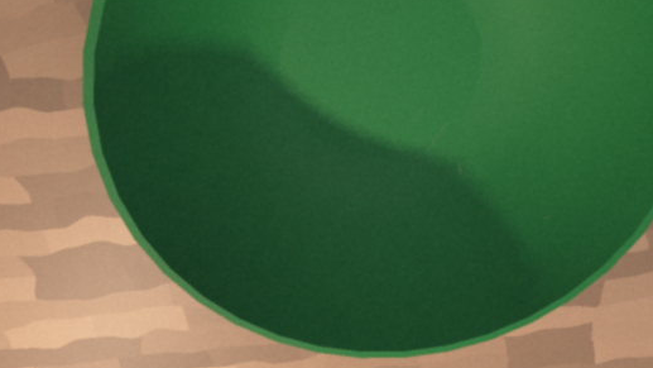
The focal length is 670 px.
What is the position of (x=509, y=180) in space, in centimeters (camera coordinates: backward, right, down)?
(-24.9, 6.8, -0.1)

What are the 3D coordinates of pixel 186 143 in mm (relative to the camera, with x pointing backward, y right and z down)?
(-231, -48, -14)

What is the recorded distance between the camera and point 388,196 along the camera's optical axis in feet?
0.862

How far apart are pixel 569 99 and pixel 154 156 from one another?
0.142 meters

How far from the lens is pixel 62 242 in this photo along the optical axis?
0.282m

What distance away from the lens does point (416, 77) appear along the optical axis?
244mm

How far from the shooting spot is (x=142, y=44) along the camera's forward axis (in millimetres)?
203

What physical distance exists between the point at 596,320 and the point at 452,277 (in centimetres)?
9.9

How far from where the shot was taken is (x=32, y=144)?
26.0cm

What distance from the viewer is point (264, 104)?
247mm

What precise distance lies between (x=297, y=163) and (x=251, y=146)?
0.065ft

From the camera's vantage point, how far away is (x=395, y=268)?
0.255 m

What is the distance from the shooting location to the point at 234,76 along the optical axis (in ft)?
0.780

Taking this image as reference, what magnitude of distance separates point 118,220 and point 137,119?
0.261ft
